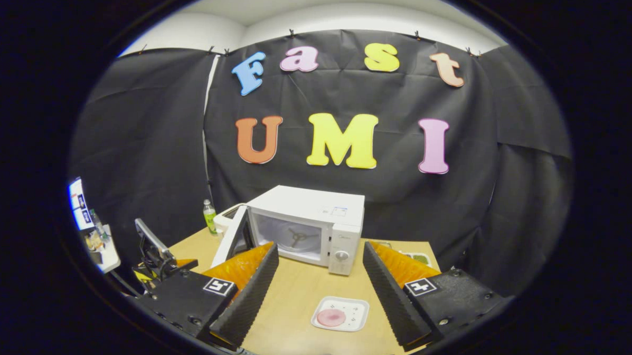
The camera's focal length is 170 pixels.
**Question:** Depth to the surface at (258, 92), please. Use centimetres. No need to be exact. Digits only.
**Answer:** 84

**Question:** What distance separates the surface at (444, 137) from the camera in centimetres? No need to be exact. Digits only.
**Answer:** 63

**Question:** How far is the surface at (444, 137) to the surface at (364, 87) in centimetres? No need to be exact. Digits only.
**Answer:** 49

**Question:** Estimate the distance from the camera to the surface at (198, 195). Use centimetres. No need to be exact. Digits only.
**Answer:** 85

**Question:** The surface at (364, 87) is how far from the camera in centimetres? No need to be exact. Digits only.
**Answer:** 71

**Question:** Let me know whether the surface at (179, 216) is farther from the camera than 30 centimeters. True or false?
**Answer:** True

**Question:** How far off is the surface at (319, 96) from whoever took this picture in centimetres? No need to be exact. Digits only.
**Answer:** 78

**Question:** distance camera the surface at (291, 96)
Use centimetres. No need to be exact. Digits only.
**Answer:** 81

